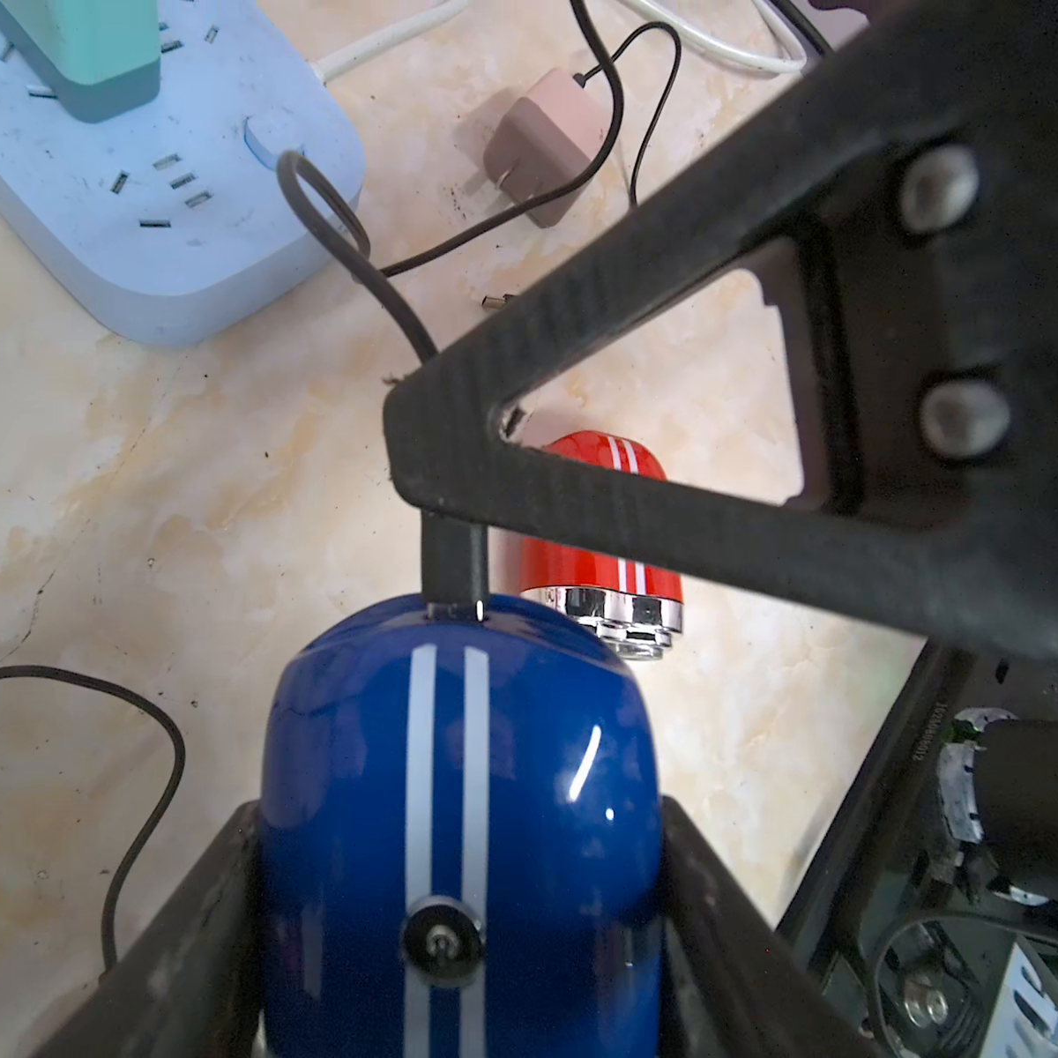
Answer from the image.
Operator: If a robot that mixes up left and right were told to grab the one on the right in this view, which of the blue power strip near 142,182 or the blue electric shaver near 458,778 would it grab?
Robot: the blue power strip
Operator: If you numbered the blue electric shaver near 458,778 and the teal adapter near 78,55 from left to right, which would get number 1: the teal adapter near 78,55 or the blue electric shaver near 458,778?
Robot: the teal adapter
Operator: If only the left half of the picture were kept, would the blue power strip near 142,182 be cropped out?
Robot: no
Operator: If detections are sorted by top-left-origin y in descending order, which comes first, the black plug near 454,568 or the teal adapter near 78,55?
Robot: the black plug
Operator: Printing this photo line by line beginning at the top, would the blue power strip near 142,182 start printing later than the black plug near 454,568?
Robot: no
